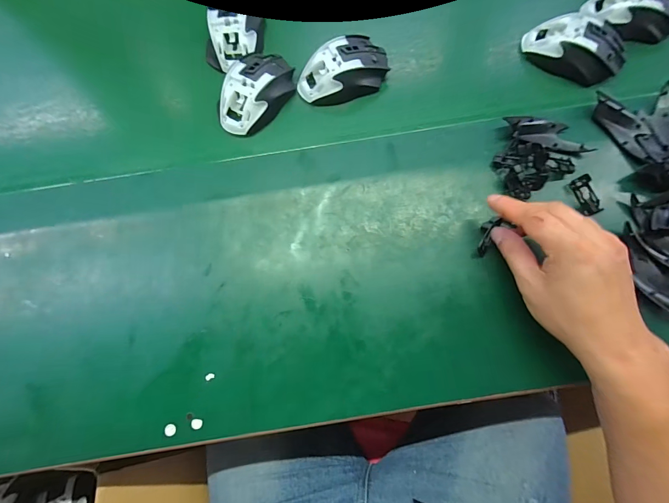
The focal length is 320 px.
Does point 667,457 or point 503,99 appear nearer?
point 667,457

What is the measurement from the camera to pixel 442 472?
0.406m

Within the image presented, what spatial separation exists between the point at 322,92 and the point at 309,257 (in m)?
0.205

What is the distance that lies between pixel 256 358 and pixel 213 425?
73 millimetres

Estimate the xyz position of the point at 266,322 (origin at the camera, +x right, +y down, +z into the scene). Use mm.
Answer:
(-71, 74, 340)

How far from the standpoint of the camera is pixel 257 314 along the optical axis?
1.123 ft

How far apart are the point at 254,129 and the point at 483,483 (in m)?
0.510

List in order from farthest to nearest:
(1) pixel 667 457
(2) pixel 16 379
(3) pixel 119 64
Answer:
1. (3) pixel 119 64
2. (2) pixel 16 379
3. (1) pixel 667 457

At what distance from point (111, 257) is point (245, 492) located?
13.10 inches

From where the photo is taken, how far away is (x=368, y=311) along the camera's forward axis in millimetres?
340

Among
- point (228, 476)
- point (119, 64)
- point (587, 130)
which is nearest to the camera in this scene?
point (587, 130)

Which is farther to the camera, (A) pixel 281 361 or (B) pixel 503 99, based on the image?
(B) pixel 503 99

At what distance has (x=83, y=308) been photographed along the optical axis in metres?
0.349

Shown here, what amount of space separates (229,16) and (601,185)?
486 millimetres

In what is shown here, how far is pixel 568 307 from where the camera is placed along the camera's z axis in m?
0.265

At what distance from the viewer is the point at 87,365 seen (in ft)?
1.100

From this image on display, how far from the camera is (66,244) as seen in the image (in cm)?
36.2

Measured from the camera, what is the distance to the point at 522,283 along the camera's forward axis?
30.1 centimetres

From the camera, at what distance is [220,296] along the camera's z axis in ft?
1.142

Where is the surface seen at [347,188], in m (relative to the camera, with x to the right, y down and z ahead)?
(0.015, -0.073, 0.372)

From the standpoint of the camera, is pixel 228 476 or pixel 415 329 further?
pixel 228 476

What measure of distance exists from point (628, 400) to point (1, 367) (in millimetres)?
576

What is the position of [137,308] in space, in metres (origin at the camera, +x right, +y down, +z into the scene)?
(-0.212, 0.062, 0.349)
